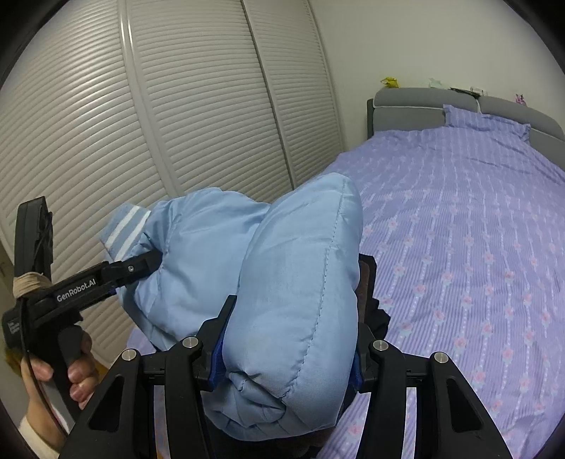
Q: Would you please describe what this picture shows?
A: A black gripper holds a puffy light blue padded item in a bedroom, with a hand on the left, a ribbed pale wardrobe behind, and a bed with a purple patterned cover on the right.
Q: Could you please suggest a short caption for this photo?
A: Gripper holding a puffy blue item in a bedroom
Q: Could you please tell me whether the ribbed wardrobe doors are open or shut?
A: They look shut
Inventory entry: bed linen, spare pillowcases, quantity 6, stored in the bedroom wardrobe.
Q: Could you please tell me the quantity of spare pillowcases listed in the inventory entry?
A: 6 pillowcases
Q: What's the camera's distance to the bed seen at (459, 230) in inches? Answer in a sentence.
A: The scene depth at the bed seen at (459, 230) is 15.2 in.
